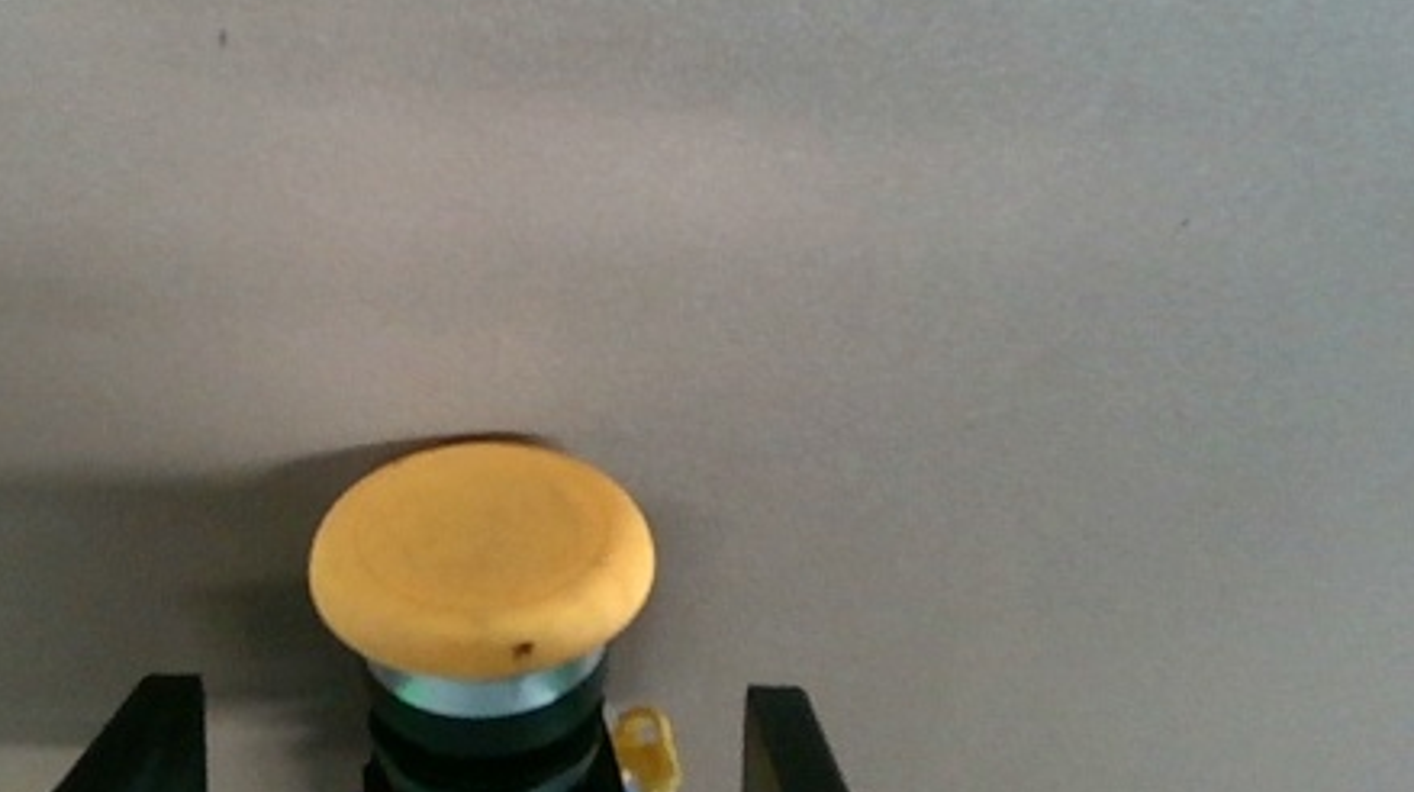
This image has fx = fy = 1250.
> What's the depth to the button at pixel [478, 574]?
about 13.4 centimeters
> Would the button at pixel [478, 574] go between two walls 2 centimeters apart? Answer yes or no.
no
